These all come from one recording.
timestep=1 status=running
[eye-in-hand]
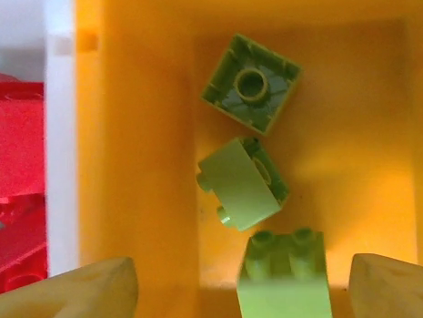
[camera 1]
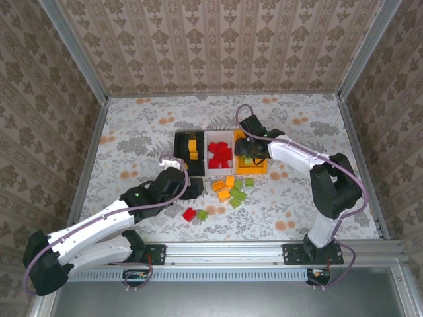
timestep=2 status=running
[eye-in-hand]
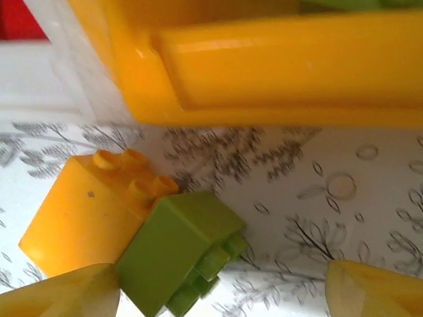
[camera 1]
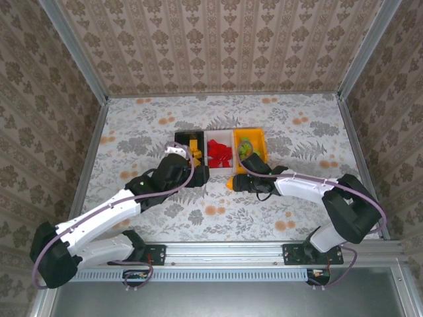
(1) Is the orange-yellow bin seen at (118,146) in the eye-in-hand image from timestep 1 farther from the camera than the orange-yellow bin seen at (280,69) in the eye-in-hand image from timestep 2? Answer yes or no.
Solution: yes
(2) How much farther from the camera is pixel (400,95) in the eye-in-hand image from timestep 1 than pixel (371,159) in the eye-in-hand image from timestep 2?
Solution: 1.9 in
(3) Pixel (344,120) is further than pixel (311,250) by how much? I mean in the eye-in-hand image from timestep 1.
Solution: 1.2 in
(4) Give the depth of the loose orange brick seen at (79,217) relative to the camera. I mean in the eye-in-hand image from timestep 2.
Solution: 3.8 in
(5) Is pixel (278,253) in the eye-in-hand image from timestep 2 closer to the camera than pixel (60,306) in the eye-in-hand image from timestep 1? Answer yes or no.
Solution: no
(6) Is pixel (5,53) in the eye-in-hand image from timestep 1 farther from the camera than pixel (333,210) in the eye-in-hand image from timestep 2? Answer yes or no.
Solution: yes
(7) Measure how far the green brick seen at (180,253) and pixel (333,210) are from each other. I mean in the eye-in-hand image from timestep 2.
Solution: 2.1 in
